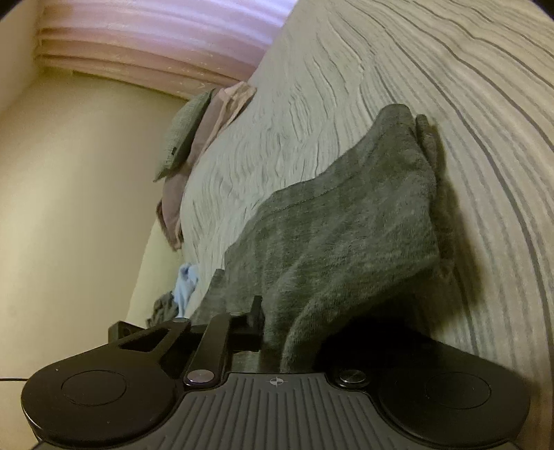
between point <439, 308> and point <163, 235> which is further from camera
Answer:
point <163, 235>
Any idea how far point <229, 26> is from point <163, 235>? (in cm)
Answer:
roughly 141.7 centimetres
Please compute the straight-line distance between point <439, 308> and point <389, 143>. (in cm)
Answer:
roughly 8.3 centimetres
